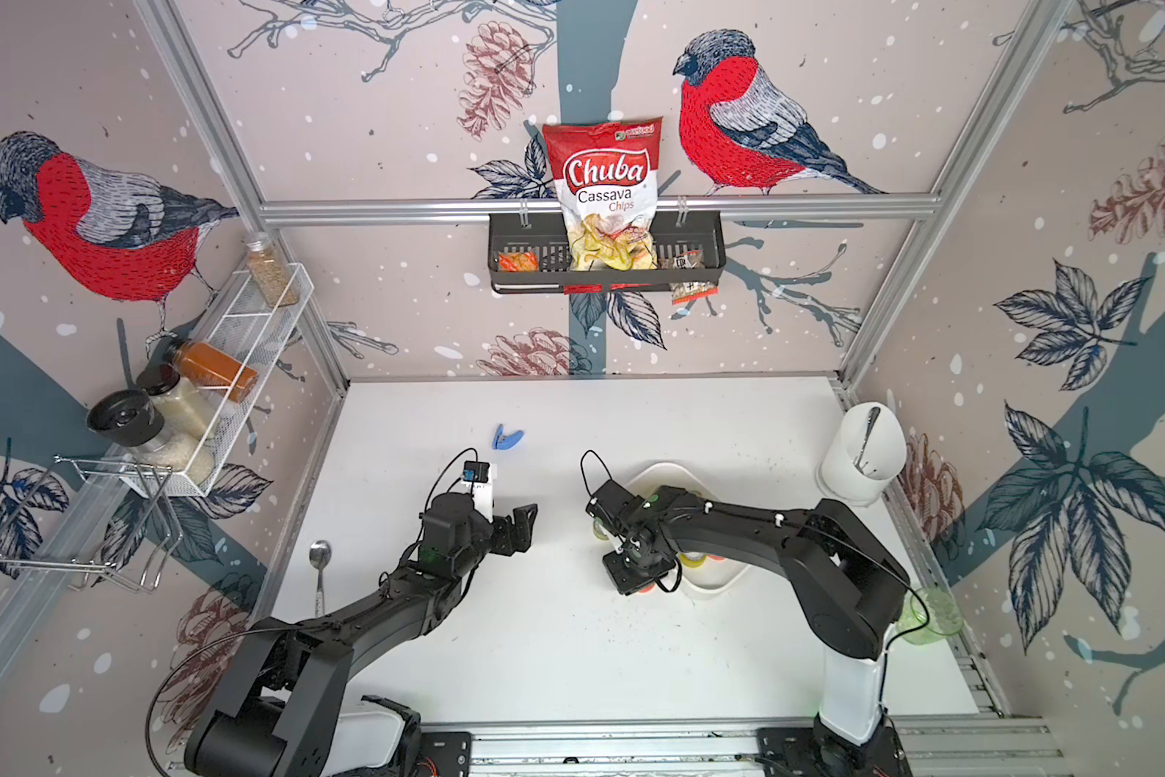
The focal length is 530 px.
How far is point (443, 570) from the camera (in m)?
0.692
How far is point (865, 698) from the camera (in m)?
0.574
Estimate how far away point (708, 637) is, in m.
0.862
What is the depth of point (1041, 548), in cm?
77.3
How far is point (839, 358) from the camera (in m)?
1.247
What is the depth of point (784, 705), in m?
0.804
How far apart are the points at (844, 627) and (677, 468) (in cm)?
51.6
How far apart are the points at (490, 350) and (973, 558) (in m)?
1.003
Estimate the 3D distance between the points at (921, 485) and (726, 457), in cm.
36.8
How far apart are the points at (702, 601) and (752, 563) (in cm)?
35.1
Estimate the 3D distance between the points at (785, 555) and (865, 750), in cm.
31.7
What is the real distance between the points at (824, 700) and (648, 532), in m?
0.280
